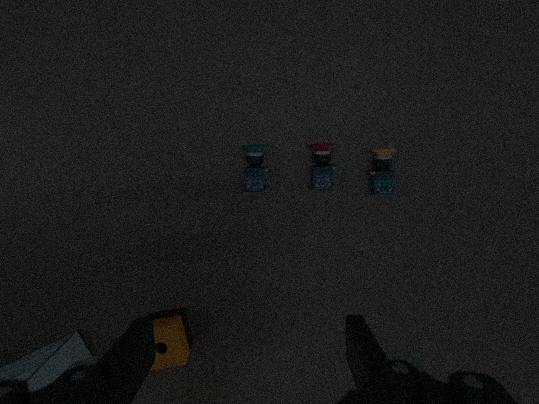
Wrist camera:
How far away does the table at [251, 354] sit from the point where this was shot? 24.7 in
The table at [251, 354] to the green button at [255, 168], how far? 14.2 in
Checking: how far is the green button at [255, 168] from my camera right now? 21.4 in
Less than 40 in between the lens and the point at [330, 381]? Yes
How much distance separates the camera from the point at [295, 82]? 21.1 in
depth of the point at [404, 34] 20.6 in
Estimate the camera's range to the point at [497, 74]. 21.1 in
